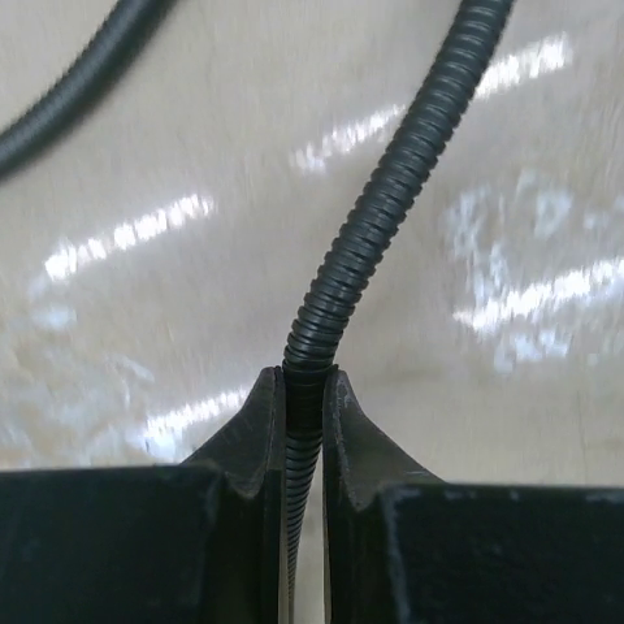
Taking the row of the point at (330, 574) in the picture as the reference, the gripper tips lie above it.
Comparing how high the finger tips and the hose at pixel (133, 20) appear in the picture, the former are lower.
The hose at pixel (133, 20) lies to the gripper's left.
